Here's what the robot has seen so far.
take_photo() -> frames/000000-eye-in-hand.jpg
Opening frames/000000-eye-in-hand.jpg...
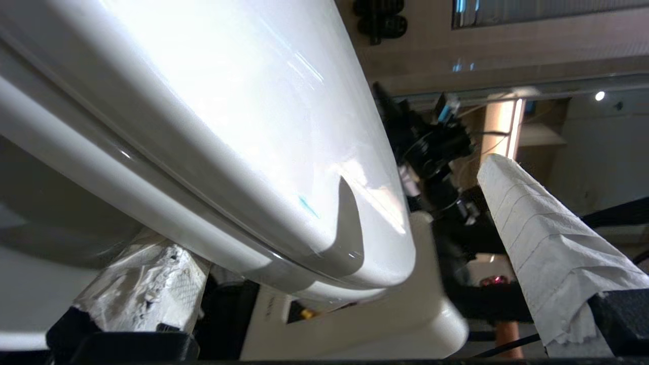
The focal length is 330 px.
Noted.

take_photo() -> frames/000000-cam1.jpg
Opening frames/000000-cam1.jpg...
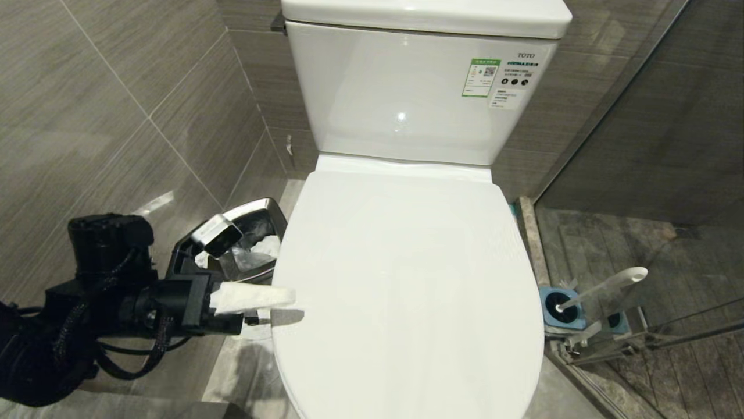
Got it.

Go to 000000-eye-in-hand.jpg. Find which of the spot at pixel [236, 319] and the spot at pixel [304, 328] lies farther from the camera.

the spot at pixel [236, 319]

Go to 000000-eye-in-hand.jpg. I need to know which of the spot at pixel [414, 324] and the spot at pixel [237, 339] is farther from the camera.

the spot at pixel [237, 339]

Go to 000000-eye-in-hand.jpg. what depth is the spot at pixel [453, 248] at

33.6 cm

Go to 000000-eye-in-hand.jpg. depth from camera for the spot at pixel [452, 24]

167.4 cm

